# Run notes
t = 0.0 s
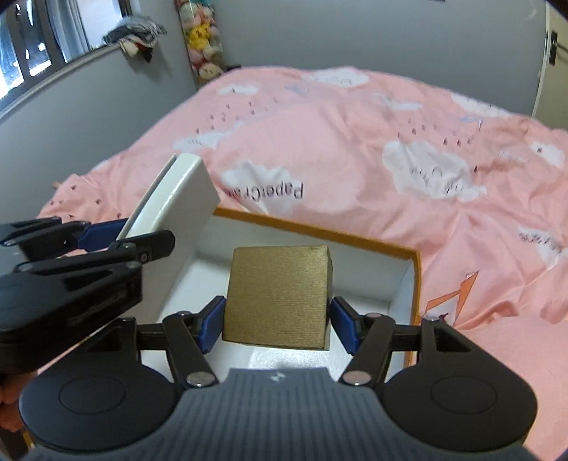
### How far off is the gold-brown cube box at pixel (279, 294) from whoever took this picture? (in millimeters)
131mm

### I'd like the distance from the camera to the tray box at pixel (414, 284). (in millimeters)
226mm

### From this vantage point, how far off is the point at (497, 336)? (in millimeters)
196mm

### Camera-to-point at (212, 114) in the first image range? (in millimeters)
734mm

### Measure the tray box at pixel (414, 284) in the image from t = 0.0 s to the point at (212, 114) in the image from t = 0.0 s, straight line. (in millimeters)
740mm

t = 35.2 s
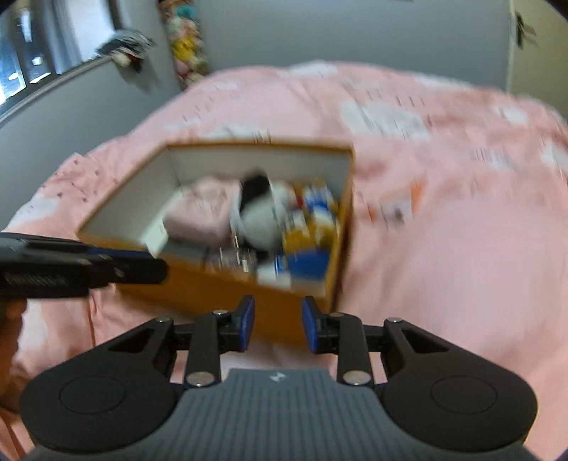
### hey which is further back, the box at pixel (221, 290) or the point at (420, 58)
the point at (420, 58)

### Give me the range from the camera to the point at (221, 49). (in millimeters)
1623mm

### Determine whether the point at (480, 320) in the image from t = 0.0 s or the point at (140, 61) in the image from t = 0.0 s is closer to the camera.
the point at (480, 320) in the image from t = 0.0 s

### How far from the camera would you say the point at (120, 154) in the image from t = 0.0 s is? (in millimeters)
612mm

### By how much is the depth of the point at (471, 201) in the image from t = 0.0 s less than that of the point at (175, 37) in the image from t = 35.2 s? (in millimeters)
1072mm

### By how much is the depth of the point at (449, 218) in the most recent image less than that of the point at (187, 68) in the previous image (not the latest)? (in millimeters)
1368mm

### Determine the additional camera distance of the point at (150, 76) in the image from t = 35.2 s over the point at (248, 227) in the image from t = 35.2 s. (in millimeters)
1186mm

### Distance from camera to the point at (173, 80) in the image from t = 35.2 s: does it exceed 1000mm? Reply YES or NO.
YES

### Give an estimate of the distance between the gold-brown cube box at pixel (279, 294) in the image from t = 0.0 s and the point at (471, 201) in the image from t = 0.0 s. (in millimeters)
434mm

